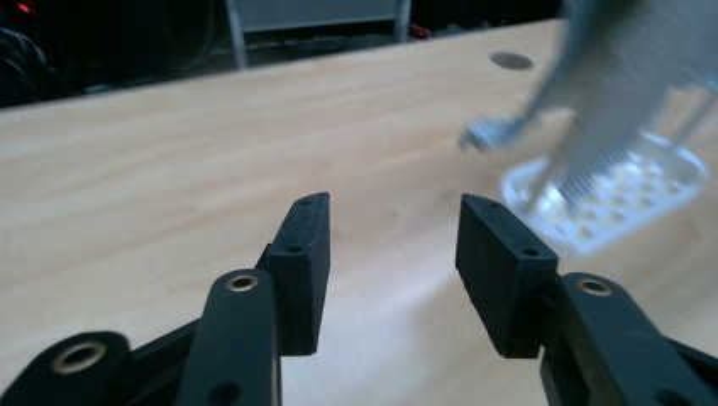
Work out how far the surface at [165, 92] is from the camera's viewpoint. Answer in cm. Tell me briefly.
34 cm from the camera.
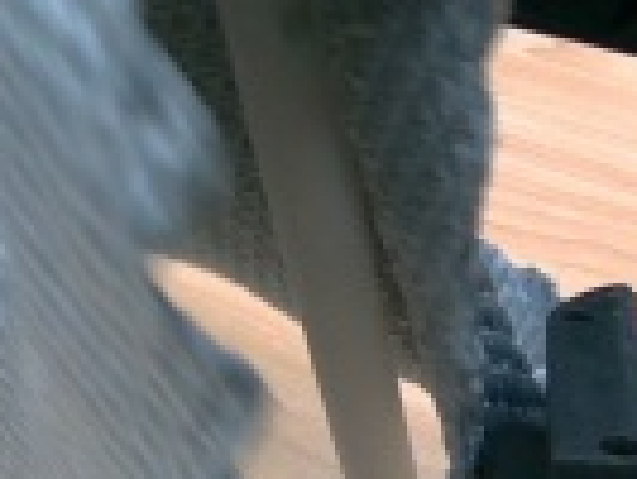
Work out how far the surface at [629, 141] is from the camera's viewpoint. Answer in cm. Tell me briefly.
36 cm from the camera.
